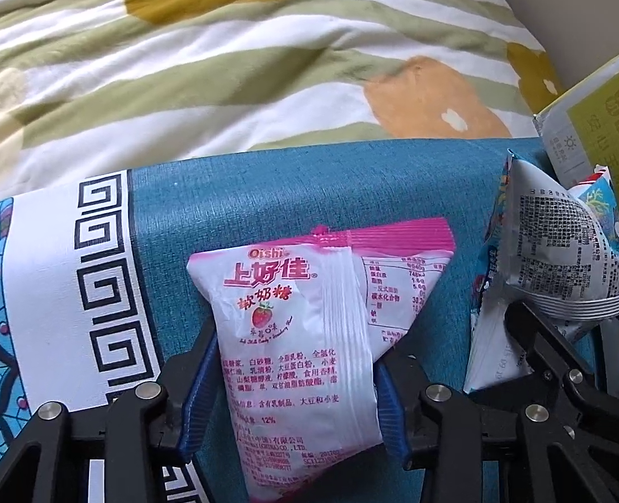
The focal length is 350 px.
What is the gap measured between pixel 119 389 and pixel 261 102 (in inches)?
12.89

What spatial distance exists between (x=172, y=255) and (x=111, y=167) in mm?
225

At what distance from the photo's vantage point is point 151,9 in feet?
1.117

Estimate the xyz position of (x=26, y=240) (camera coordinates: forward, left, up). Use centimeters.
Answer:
(10.9, 11.8, 0.4)

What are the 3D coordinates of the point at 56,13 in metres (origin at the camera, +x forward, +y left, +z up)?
(0.307, 0.364, 0.343)

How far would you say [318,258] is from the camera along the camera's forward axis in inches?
4.20

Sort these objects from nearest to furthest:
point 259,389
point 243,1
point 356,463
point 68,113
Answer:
point 259,389
point 356,463
point 68,113
point 243,1

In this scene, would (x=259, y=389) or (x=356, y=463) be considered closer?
(x=259, y=389)

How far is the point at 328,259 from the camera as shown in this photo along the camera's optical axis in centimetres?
10.6

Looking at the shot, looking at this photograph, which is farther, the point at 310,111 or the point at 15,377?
the point at 310,111

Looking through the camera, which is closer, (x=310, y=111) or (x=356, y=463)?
(x=356, y=463)

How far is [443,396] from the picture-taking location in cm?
7.5

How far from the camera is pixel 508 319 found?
0.425 feet

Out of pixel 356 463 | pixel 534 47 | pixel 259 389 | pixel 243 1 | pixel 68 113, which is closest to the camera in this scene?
pixel 259 389

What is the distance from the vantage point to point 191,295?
0.125 m

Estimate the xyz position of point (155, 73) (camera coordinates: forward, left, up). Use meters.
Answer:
(0.320, 0.169, 0.197)

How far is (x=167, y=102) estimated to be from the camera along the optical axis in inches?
12.22

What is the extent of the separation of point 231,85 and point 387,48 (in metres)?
0.256

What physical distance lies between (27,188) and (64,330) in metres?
0.266

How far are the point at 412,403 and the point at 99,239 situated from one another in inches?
4.82

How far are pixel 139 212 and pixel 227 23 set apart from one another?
34.8cm

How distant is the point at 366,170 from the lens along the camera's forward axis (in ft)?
0.566

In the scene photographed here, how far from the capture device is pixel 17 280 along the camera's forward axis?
0.102 metres
